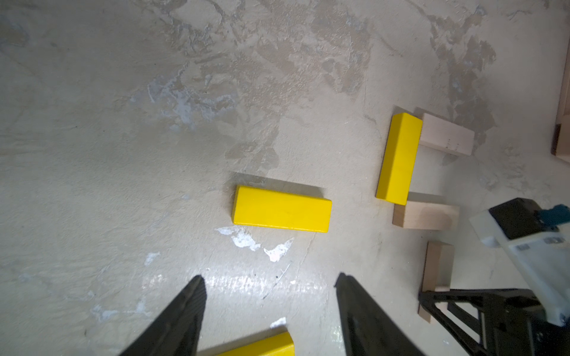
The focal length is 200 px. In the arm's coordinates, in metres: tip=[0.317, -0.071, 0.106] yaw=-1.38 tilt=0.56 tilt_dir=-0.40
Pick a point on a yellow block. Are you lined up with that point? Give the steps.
Yellow block: pixel (264, 208)
Where the gripper would land: (244, 231)
Error right in the image ≈ 0.014 m
Error up in the image ≈ 0.022 m
Image right, in the arm's axes = (cos(yaw), sin(yaw)) = (cos(-1.38), sin(-1.38)) = (0.190, -0.982)
Image up, in the arm's axes = (-sin(yaw), cos(yaw)) = (0.982, 0.190)
Move = error right · image right + error up · image up = 0.014 · (0.190, -0.982) + 0.022 · (0.982, 0.190) = (0.024, -0.010) m
Goal = tip + move = (0.317, -0.071) + (0.024, -0.010) = (0.341, -0.081) m
Distance to move = √(0.024² + (-0.010)²) = 0.026 m
Lined up (within 0.02 m)? 0.026 ≥ 0.02, so no
